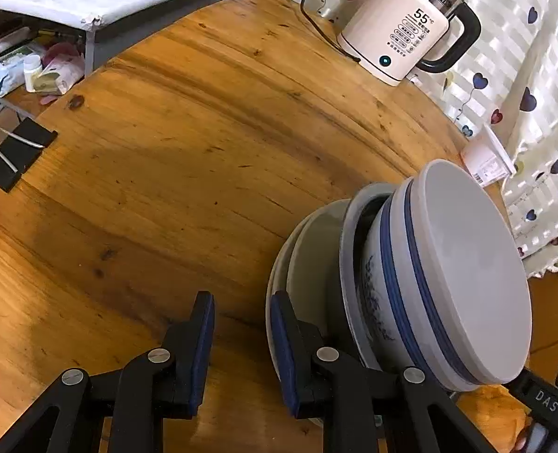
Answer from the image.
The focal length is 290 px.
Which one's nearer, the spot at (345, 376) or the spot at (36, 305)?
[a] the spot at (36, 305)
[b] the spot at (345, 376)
b

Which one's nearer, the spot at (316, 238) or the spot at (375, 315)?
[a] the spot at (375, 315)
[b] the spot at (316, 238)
a

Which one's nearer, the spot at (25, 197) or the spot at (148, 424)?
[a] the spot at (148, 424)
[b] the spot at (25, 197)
a

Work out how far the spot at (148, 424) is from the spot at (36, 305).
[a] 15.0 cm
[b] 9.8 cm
b

